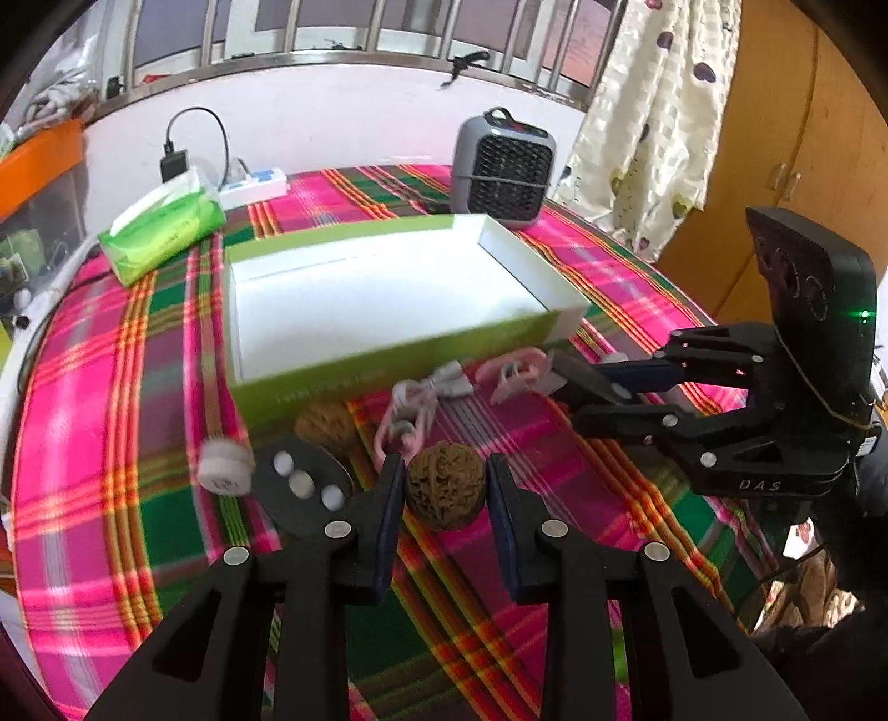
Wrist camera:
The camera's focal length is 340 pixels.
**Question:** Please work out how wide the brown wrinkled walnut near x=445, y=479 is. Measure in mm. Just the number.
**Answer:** 25

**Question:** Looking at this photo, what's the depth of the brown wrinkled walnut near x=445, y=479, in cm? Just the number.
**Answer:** 10.5

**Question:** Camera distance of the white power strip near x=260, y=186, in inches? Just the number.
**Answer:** 13.5

